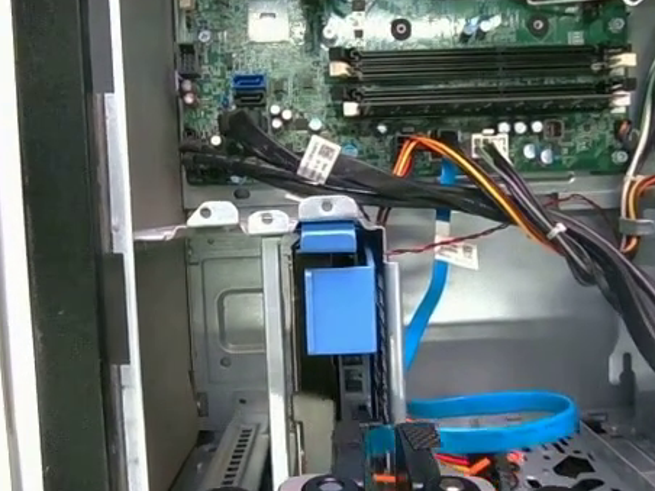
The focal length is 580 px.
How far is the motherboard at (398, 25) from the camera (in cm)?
31.4
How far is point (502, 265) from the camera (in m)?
0.335
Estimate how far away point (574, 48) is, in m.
0.307
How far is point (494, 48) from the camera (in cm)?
30.8
